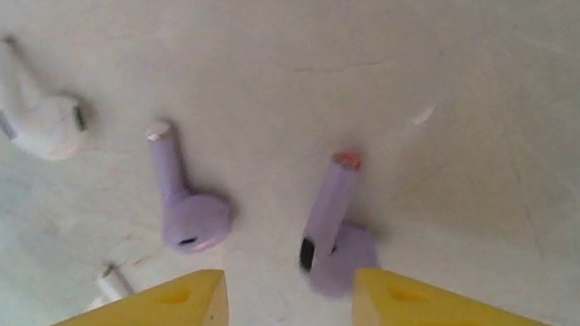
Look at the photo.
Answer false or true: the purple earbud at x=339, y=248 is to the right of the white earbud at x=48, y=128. True.
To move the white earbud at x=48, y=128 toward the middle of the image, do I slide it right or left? Right.
